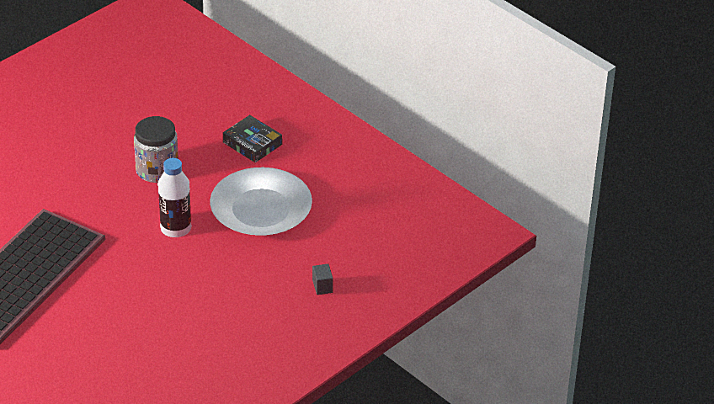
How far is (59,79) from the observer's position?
12.738 feet

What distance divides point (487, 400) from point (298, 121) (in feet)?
2.50

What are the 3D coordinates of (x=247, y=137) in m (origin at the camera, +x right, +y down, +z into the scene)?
(-0.195, -0.114, 3.731)

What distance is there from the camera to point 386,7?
3827mm

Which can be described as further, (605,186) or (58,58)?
(605,186)

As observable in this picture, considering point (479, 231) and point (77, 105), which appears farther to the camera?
point (77, 105)

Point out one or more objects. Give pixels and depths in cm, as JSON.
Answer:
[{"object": "plate", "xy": [261, 201], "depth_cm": 363.7}, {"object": "bottle", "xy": [174, 199], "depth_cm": 351.4}]

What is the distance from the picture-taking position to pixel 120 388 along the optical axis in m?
3.31

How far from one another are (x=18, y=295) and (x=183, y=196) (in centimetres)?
32.0

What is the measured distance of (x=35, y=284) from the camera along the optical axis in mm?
3459

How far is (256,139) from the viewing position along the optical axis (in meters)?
3.73

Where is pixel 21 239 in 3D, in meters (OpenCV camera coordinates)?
(-0.564, 0.063, 3.535)

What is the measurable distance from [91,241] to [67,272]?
0.08 m

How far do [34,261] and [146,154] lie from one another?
0.28 m

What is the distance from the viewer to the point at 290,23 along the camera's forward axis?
4.08 meters

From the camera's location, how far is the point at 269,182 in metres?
3.67

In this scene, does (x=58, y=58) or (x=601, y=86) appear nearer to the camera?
(x=601, y=86)

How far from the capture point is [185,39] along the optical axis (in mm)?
3978
